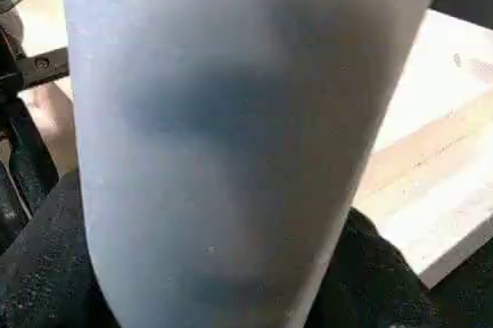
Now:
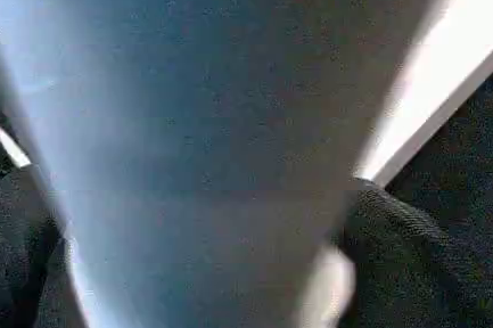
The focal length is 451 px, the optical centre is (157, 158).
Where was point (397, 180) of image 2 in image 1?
hidden
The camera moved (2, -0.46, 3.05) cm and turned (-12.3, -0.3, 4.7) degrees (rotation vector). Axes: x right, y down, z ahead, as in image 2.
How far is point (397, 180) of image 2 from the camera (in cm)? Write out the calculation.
In image 1: hidden, so can't triangulate
Estimated depth ≈ 18.1 cm
